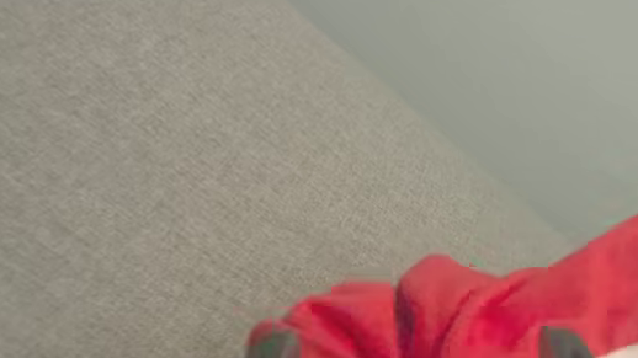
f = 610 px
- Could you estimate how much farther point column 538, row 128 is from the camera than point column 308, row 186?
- Around 35.4 cm deeper.
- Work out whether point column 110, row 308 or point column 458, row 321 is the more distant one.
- Point column 110, row 308 is the farther one.
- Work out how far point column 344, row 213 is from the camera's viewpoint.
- Its depth is about 22.8 cm.
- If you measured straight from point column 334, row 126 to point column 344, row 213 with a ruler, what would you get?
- Straight line: 5.4 cm.
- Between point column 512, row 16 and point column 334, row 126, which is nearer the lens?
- Point column 334, row 126 is closer to the camera.
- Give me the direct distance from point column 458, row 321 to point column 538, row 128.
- It comes to 51.0 cm.
